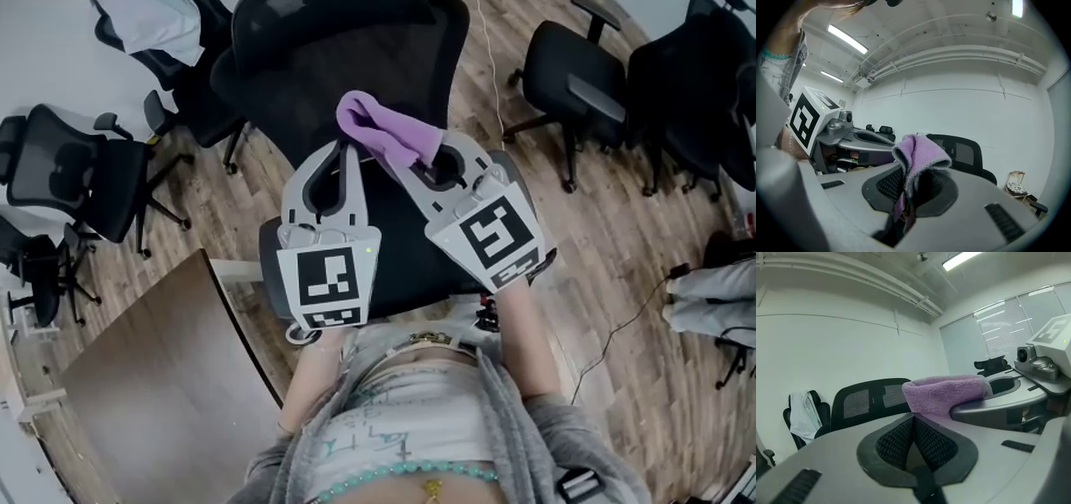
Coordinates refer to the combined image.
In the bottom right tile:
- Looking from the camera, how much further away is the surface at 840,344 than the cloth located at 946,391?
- 0.96 m
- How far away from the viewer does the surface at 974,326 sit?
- 1.95 m
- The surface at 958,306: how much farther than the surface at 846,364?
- 0.95 m
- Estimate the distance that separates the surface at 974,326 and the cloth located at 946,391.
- 2.66 m
